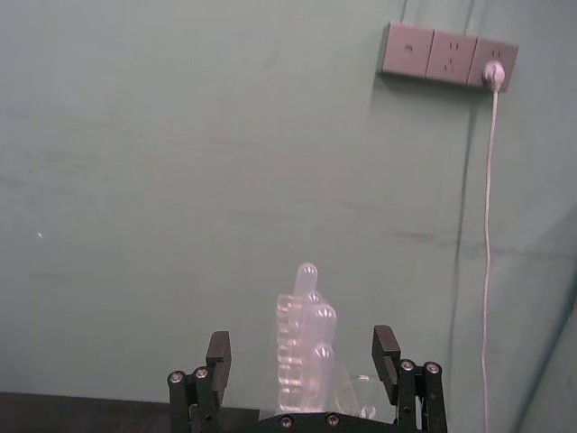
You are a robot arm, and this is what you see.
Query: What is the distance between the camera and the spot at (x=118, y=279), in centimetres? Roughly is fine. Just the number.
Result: 75
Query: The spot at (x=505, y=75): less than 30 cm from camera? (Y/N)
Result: N.
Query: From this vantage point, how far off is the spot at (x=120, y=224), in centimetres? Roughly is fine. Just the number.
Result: 72
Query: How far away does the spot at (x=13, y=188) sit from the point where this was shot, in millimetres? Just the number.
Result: 693
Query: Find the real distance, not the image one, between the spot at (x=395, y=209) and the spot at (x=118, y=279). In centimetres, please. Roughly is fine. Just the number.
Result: 61
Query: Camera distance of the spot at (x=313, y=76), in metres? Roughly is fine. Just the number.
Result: 0.68
